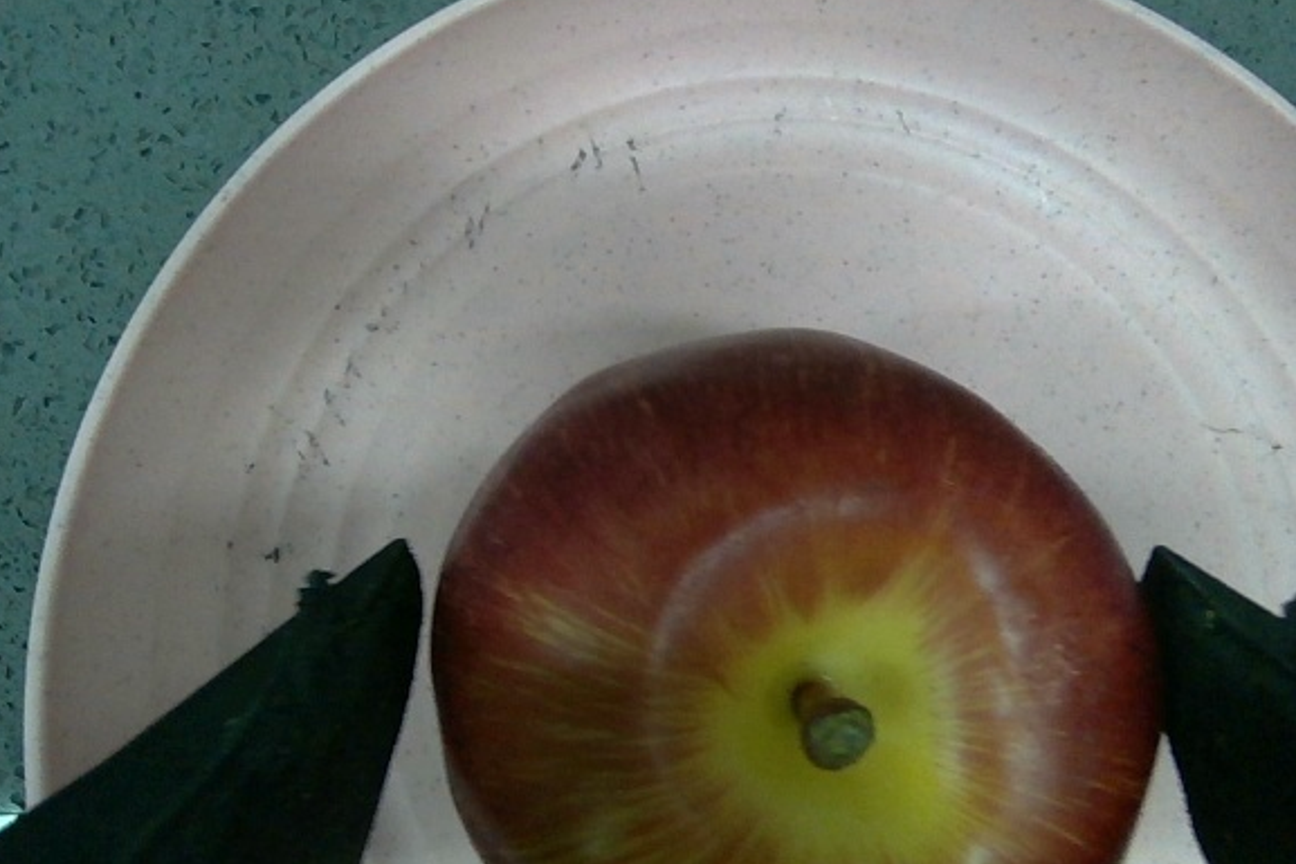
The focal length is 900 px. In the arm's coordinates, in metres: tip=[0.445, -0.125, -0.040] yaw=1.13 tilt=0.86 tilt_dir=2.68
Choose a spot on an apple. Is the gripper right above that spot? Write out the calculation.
Apple: pixel (793, 658)
Spot straight below the gripper: (776, 577)
Error right in the image: about -0.002 m
Error up in the image: about -0.010 m
Image right, in the arm's axes = (cos(yaw), sin(yaw)) = (cos(1.13), sin(1.13)) = (0.427, 0.904)
Image up, in the arm's axes = (-sin(yaw), cos(yaw)) = (-0.904, 0.427)
Move = error right * image right + error up * image up = -0.002 * (0.427, 0.904) + (-0.010) * (-0.904, 0.427) = (0.008, -0.006) m
Target = tip + move = (0.445, -0.125) + (0.008, -0.006) = (0.453, -0.131) m
Distance to move = sqrt(0.008^2 + (-0.006)^2) = 0.010 m
Lined up (within 0.02 m)? 0.010 < 0.02, so yes
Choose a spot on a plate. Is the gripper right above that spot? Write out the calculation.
Plate: pixel (919, 144)
Spot straight below the gripper: (776, 577)
Error right in the image: about 0.033 m
Error up in the image: about 0.086 m
Image right, in the arm's axes = (cos(yaw), sin(yaw)) = (cos(1.13), sin(1.13)) = (0.427, 0.904)
Image up, in the arm's axes = (-sin(yaw), cos(yaw)) = (-0.904, 0.427)
Move = error right * image right + error up * image up = 0.033 * (0.427, 0.904) + 0.086 * (-0.904, 0.427) = (-0.064, 0.067) m
Target = tip + move = (0.445, -0.125) + (-0.064, 0.067) = (0.381, -0.058) m
Distance to move = sqrt((-0.064)^2 + 0.067^2) = 0.093 m
Lined up (within 0.02 m)? 0.093 >= 0.02, so no
